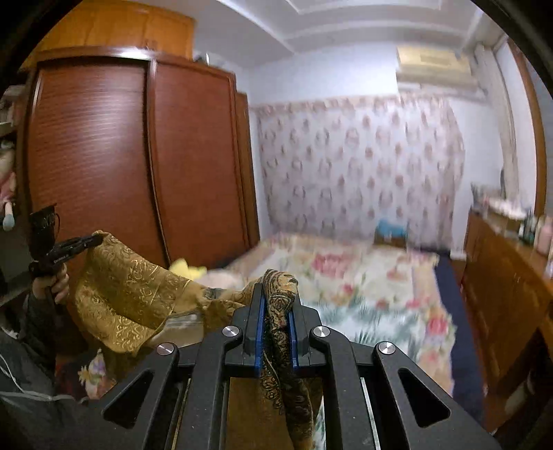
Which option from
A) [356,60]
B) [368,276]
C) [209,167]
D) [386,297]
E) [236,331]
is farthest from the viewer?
[356,60]

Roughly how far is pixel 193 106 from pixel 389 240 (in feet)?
6.37

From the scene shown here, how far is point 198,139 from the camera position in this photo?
1.19 m

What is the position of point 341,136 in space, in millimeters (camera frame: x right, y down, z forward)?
(698, -1050, 2005)

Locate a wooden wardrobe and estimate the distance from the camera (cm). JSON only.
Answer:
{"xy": [138, 155], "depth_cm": 86.4}

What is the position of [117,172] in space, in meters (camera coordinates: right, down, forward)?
(-0.747, -0.308, 0.784)

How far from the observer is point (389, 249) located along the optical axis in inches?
55.89

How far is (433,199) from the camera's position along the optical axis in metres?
1.72

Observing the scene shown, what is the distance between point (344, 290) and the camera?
39.62 inches

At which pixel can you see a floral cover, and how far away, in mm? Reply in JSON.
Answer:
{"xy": [363, 287], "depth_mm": 1009}

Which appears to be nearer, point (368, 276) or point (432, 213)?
point (368, 276)

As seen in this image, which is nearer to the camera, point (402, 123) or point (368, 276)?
point (368, 276)

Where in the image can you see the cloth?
[127,290]

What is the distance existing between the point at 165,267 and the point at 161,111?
871mm

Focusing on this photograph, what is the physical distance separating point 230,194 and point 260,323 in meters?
1.53

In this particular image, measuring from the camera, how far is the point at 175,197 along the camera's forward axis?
1.10 metres

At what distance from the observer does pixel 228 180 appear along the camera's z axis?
1.51 meters

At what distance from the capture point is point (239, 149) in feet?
5.20

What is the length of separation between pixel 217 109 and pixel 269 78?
1373 millimetres

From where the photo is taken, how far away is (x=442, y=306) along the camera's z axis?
2.388 ft
